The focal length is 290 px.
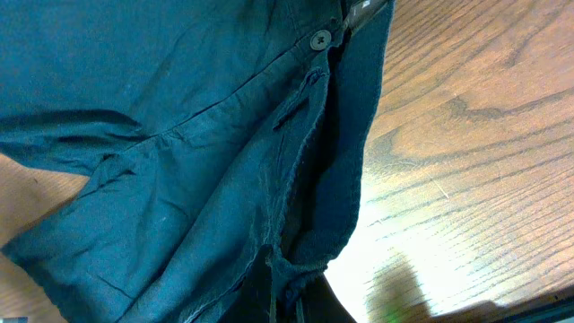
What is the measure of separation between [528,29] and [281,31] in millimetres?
203

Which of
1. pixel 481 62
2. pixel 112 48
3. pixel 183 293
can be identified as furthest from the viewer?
pixel 183 293

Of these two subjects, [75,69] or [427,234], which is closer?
[427,234]

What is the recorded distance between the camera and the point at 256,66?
27.6 centimetres

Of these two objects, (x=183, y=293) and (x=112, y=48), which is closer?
(x=112, y=48)

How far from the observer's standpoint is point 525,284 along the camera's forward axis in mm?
265

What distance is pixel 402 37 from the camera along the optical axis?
0.25 m

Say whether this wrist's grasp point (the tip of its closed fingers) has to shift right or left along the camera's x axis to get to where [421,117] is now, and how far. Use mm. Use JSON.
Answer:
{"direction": "right", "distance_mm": 122}

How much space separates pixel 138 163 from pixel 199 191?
75 millimetres

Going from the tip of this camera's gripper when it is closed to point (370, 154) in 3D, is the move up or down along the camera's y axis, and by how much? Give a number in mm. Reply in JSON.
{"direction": "up", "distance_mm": 40}

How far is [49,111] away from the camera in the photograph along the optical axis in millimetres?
315

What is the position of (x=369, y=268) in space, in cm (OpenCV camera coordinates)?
(8.5, 10.8, 28.8)

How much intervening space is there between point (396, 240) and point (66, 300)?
1.318ft

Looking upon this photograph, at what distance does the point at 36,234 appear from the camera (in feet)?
1.15

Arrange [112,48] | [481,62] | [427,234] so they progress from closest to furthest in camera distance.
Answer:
[481,62] → [427,234] → [112,48]

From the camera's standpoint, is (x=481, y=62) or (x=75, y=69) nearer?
(x=481, y=62)

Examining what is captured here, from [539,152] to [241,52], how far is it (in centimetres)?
27.6

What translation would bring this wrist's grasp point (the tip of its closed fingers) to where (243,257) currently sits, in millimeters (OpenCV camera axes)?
(-42, 65, 203)

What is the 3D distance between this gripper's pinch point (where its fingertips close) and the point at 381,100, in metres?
0.21

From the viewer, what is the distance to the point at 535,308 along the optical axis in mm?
267

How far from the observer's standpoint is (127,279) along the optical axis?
1.113ft

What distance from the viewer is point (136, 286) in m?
0.34

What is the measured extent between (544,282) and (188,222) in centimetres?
34.7

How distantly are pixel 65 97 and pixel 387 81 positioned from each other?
33.1cm

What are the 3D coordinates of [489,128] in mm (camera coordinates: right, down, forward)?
(177, -27, 249)

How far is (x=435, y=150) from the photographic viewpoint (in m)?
0.26

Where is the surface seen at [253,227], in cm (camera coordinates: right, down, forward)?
(-3.1, 6.7, 29.2)
